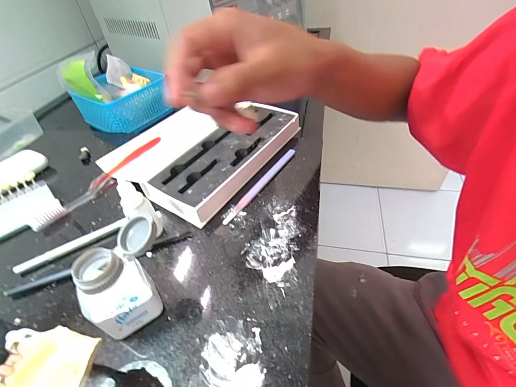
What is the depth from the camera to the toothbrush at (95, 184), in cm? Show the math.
Edges: (31, 228), (160, 141)
Physical span across the view: about 20.0 cm
Span in pixels = sqrt((160 - 31)^2 + (228 - 141)^2) = 156 px
Focal length: about 270 px
Distance from the camera = focal length * physical span / span in pixels = 270 * 20.0 / 156 = 34.6 cm
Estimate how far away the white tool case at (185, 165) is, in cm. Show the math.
Edges: (96, 163), (298, 114)
Physical span across the view: about 28.4 cm
Span in pixels = sqrt((298 - 96)^2 + (163 - 114)^2) = 208 px
Distance from the camera = focal length * physical span / span in pixels = 270 * 28.4 / 208 = 36.9 cm
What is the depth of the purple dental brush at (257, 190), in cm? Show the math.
Edges: (294, 150), (222, 223)
Physical span across the view: about 12.2 cm
Span in pixels = sqrt((294 - 222)^2 + (223 - 150)^2) = 103 px
Distance from the camera = focal length * physical span / span in pixels = 270 * 12.2 / 103 = 32.0 cm
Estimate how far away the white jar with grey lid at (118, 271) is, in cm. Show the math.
Edges: (128, 220), (128, 336)
Physical span across the view: about 8.7 cm
Span in pixels = 336 - 220 = 116 px
Distance from the camera = focal length * physical span / span in pixels = 270 * 8.7 / 116 = 20.2 cm
